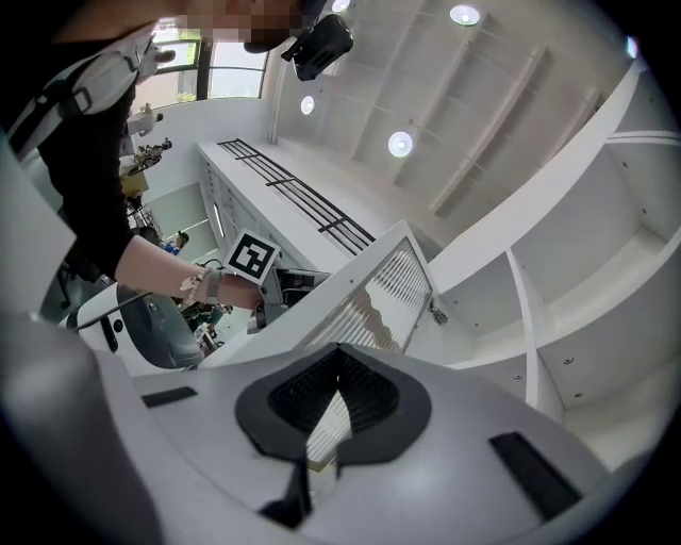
**Question:** The spot at pixel 296,170 is less than 2 meters from camera, true? Return JSON.
**Answer:** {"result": false}

**Question:** The spot at pixel 359,242 is less than 2 meters from camera, true? Return JSON.
**Answer:** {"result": false}

**Question:** The spot at pixel 252,243 is less than 0.14 meters from camera, true? Return JSON.
**Answer:** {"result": false}

**Question:** The spot at pixel 426,214 is less than 2 meters from camera, true? Return JSON.
**Answer:** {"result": false}

**Question:** The spot at pixel 428,161 is less than 5 meters from camera, true? Return JSON.
**Answer:** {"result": true}

**Question:** The spot at pixel 239,177 is less than 5 meters from camera, true? Return JSON.
**Answer:** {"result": true}

